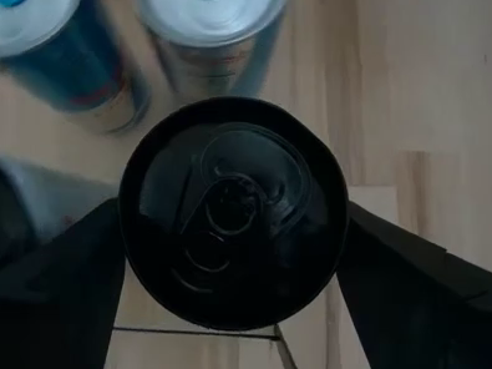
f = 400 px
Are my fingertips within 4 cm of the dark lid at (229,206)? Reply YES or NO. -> YES
